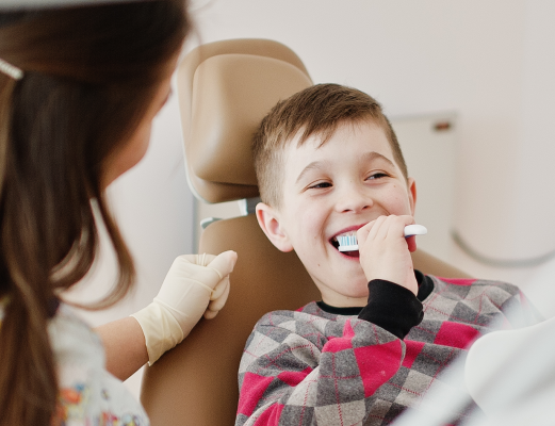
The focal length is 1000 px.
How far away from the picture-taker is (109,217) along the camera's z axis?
72cm

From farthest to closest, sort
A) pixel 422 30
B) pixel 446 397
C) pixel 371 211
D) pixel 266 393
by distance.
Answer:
pixel 422 30 → pixel 371 211 → pixel 266 393 → pixel 446 397

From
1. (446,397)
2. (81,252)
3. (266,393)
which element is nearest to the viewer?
(446,397)

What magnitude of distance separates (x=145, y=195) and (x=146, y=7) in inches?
54.8

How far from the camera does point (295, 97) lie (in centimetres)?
134

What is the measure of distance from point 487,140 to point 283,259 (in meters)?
1.26

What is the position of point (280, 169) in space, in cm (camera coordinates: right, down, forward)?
(0, -6, 130)

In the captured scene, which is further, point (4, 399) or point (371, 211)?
point (371, 211)

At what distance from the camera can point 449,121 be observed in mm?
2375

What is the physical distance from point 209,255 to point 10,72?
0.72m

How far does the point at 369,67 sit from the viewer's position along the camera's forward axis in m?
2.29

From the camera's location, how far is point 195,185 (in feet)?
4.48

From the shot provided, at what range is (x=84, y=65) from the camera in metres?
0.65

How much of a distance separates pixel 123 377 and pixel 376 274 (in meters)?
0.33

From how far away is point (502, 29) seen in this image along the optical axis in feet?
8.14

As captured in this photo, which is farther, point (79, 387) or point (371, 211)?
point (371, 211)

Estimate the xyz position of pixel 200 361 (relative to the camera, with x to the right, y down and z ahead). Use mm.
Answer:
(-93, 181, 1209)

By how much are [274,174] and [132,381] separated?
3.32 feet

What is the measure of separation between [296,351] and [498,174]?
1.50 meters

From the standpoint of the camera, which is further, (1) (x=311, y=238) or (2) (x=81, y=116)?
(1) (x=311, y=238)

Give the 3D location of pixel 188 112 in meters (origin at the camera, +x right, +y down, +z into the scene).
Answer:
(-0.12, -0.14, 1.38)

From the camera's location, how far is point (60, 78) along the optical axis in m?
0.64

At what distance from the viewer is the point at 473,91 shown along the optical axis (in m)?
2.47
